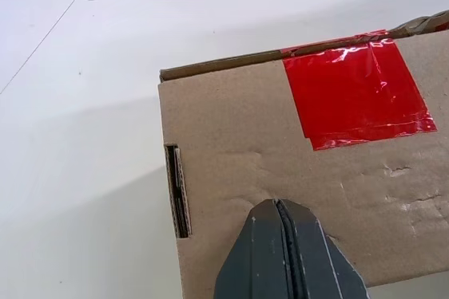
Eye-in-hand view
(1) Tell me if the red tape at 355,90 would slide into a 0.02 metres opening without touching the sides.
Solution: nope
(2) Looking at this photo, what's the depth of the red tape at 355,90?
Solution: 0.114 metres
